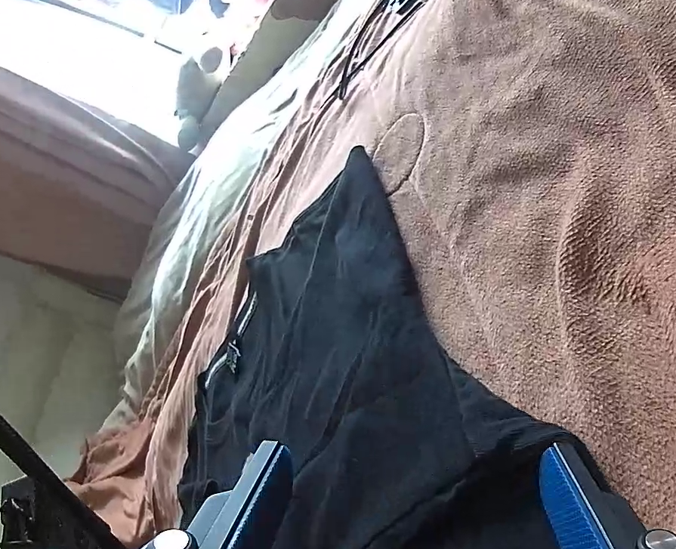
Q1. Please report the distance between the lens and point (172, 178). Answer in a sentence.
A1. It's roughly 50.0 inches from the lens.

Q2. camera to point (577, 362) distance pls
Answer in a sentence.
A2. It's roughly 4.7 inches from the lens.

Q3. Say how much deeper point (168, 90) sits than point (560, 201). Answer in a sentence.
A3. Point (168, 90) is 46.9 inches farther back.

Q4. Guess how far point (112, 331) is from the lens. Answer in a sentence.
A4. It's roughly 58.6 inches from the lens.

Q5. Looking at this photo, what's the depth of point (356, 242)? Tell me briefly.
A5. Around 10.3 inches.

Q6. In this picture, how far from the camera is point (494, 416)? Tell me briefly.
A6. Roughly 5.5 inches from the viewpoint.

